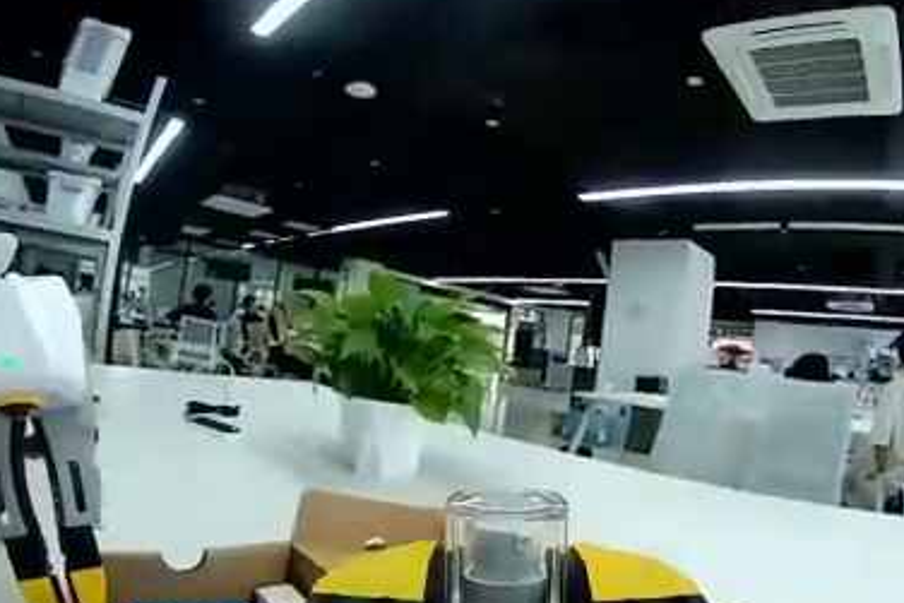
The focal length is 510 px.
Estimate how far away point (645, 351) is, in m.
5.372
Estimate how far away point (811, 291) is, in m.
4.877
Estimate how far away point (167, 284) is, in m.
4.802
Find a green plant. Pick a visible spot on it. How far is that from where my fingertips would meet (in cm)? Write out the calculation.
Where the fingertips would meet: pixel (530, 525), depth ≈ 12.8 cm
Green plant: pixel (390, 344), depth ≈ 78.6 cm
Ahead = object depth − fingertip depth = 78.6 − 12.8 = 65.8 cm
Right of the fingertips ≈ -16.4 cm
Down from the fingertips ≈ -1.5 cm
Straight-line distance = √(ahead² + right² + down²) = √(65.8² + (-16.4)² + (-1.5)²) = 67.8 cm
